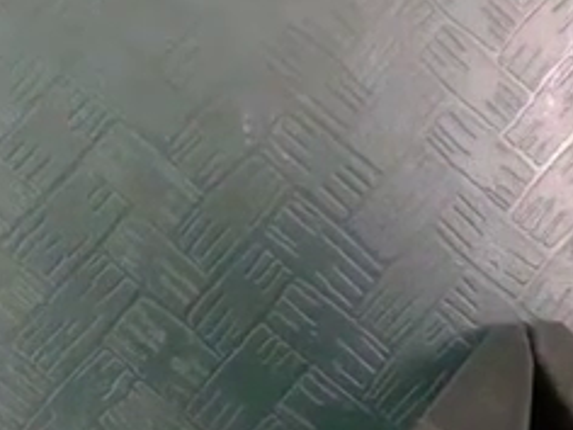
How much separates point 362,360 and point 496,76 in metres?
0.043

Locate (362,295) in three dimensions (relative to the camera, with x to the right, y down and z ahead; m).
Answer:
(0.011, 0.011, 0.107)

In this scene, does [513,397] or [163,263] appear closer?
[513,397]

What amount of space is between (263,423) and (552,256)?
0.045 metres

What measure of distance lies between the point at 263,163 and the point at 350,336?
26 mm

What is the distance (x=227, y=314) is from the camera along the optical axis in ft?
0.354

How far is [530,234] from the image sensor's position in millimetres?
105

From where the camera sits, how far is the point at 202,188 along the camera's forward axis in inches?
4.28

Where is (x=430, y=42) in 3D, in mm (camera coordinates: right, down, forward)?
(20, -24, 107)

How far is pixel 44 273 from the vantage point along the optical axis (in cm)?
11.0

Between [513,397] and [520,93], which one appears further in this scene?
[520,93]

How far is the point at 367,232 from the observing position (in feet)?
0.350

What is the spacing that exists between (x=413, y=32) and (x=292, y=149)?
0.076 ft

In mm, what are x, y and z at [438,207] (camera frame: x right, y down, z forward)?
(21, -1, 106)

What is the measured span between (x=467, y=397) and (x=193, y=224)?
4.6cm

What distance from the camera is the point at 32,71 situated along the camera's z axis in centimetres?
11.1

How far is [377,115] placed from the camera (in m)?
0.107

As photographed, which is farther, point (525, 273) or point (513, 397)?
point (525, 273)

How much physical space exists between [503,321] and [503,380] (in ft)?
0.081

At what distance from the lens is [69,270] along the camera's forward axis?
11.0cm

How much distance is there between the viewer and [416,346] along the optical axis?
0.106 m
